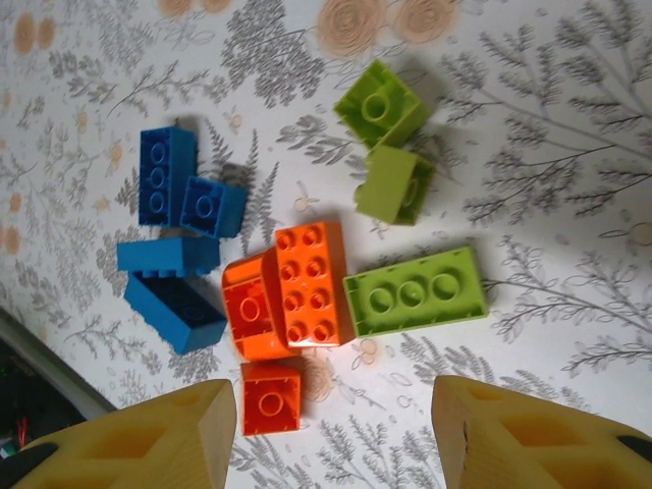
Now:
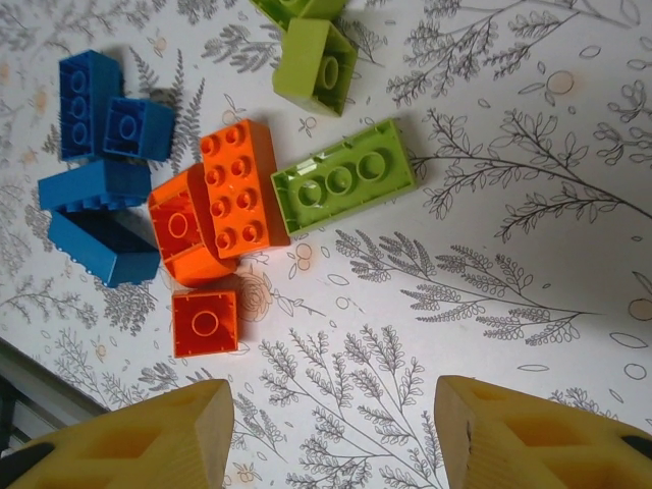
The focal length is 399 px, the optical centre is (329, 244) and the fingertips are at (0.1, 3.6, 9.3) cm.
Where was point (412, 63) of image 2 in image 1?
[491, 187]
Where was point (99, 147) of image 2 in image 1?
[176, 220]
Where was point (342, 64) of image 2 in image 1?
[421, 179]
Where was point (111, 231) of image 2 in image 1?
[181, 295]
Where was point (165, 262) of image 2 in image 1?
[236, 340]
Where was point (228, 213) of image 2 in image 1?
[300, 308]
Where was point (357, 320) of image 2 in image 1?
[416, 420]
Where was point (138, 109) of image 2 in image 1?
[215, 192]
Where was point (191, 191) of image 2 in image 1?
[264, 279]
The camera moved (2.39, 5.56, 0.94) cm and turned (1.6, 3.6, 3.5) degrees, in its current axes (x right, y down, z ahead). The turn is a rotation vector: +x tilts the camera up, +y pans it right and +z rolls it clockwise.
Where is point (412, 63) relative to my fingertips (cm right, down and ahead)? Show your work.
Match in image 1: (491, 187)
Lens distortion: small
Corrected for the turn = (491, 187) rotated by (-1.6, -3.6, -3.5) degrees = (459, 191)
Parallax in y = 191 - 63 = 128 px
Pixels from centre = 191 - 244 = -53 px
Depth = (focal length · move down - pixels from centre · move ahead) / parallax = (399 · 5.56 - (-53) · 0.94) / 128 = (2218.44 - (-49.82)) / 128 = 2268.26 / 128 = 17.7 cm
Right of the camera = (x - centre x) · depth / focal length = (412 - 329) · 17.7 / 399 = 3.7 cm
Down from the camera = (y - centre y) · depth / focal length = (63 - 244) · 17.7 / 399 = -8.0 cm
From the fingertips = (right, down, depth) - fingertips = (3.7, -8.0, 17.7) - (0.1, 3.6, 9.3) = (3.6, -11.6, 8.4) cm
Would the fingertips close on that exact spot? no
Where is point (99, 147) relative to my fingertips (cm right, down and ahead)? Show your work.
Match in image 1: (176, 220)
Lens distortion: small
Corrected for the turn = (176, 220) rotated by (-1.6, -3.6, -3.5) degrees = (146, 241)
Parallax in y = 241 - 147 = 94 px
Pixels from centre = 241 - 244 = -3 px
Depth = (focal length · move down - pixels from centre · move ahead) / parallax = (399 · 5.56 - (-3) · 0.94) / 94 = (2218.44 - (-2.82)) / 94 = 2221.26 / 94 = 23.6 cm
Right of the camera ≈ -13.8 cm
Down from the camera ≈ -5.8 cm
From the fingertips = (right, down, depth) - fingertips = (-13.8, -5.8, 23.6) - (0.1, 3.6, 9.3) = (-13.9, -9.4, 14.3) cm
Would the fingertips close on that exact spot? no
